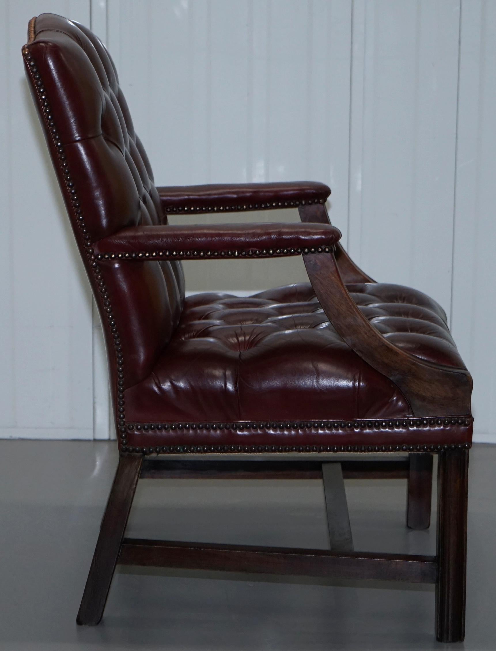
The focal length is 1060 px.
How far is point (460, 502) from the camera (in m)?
1.658
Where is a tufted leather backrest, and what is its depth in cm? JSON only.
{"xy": [103, 188], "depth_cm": 161.6}
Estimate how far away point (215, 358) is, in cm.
166.7
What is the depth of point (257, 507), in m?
2.235
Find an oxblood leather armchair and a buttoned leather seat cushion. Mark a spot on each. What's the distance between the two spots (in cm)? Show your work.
Oxblood leather armchair: at (250, 346), depth ~ 178.0 cm
Buttoned leather seat cushion: at (284, 359), depth ~ 165.0 cm
Difference across the image ~ 5.6 cm
Depth difference = 178.0 - 165.0 = 13.0 cm
Distance = sqrt(difference across the image**2 + depth difference**2) = sqrt(5.6**2 + 13.0**2) = 14.2 cm
